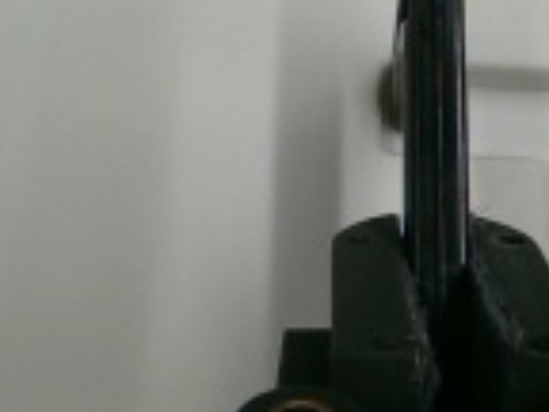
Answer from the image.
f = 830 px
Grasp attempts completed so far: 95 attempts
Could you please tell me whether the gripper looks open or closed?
Closed around something

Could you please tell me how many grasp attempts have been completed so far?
So far, 95 grasp attempts have been completed.

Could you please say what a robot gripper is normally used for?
It is normally used to grasp and hold objects.

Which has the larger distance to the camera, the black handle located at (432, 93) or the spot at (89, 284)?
The spot at (89, 284)

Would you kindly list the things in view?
Gripper jaws, glossy black bar, pale surface

